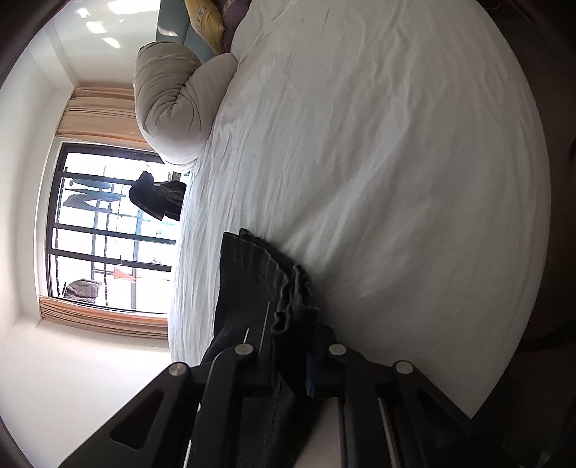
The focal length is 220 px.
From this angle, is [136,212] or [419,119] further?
[136,212]

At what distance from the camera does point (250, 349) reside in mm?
78

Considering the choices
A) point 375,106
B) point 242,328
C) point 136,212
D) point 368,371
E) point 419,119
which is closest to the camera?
point 368,371

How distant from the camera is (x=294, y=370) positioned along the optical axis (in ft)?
0.292

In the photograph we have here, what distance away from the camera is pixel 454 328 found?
0.229ft

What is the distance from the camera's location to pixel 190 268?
1.878 ft

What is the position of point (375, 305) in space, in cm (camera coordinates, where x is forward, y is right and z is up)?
(10.7, 4.5, -2.9)

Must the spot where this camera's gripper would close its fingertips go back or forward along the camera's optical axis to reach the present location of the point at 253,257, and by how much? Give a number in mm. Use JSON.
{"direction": "forward", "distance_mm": 65}

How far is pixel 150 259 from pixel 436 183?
9.400 feet

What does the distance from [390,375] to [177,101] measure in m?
0.998

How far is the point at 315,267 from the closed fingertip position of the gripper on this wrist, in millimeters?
36

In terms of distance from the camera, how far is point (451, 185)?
0.078 meters

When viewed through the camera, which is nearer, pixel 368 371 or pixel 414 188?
pixel 368 371

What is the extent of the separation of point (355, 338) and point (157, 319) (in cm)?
268.5

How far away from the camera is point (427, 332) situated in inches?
3.15

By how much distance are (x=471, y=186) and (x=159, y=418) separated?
0.141 meters

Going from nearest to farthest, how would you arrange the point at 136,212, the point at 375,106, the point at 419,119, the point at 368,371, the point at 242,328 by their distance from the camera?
1. the point at 368,371
2. the point at 419,119
3. the point at 375,106
4. the point at 242,328
5. the point at 136,212

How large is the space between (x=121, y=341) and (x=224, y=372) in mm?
2691

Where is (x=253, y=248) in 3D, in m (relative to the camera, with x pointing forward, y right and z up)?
(0.193, -0.030, 0.001)

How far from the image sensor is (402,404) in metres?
0.048

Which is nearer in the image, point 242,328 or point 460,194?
point 460,194

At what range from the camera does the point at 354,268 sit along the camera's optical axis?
0.122 meters

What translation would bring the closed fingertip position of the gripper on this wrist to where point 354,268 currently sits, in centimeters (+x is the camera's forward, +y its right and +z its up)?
(-0.7, 3.6, 2.6)

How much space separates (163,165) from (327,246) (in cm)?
278.4

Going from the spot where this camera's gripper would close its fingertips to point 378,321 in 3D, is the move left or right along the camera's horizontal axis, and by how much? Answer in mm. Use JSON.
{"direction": "right", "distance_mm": 45}

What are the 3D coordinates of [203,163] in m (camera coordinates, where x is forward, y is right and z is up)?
(0.756, -0.322, 0.329)

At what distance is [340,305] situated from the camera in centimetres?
12.7
